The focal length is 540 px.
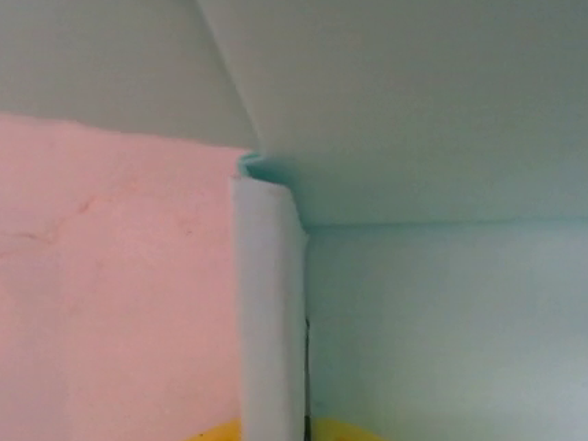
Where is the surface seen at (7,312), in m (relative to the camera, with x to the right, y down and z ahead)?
(-0.060, 0.019, 0.110)

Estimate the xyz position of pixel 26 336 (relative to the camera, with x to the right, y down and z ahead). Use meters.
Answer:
(-0.055, 0.024, 0.108)

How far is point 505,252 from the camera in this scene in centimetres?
9.6

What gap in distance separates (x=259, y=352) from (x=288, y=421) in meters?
0.011

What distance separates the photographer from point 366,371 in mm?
97

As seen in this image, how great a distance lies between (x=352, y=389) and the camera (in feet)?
0.317

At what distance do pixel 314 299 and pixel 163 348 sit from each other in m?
0.031

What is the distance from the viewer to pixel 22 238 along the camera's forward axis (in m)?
0.112

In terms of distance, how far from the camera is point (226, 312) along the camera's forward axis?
10.2 centimetres

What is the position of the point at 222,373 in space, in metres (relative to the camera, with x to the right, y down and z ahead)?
(-0.014, 0.029, 0.101)

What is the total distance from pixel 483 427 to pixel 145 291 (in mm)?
67

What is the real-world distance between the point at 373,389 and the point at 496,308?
26mm

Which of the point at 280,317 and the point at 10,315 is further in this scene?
the point at 10,315

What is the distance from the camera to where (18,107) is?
11.6 centimetres

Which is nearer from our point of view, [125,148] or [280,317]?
[280,317]

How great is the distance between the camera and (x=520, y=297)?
0.094 m

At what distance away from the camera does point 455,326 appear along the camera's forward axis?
9.5 cm

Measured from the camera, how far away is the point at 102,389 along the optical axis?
104 mm

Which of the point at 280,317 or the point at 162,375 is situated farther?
the point at 162,375
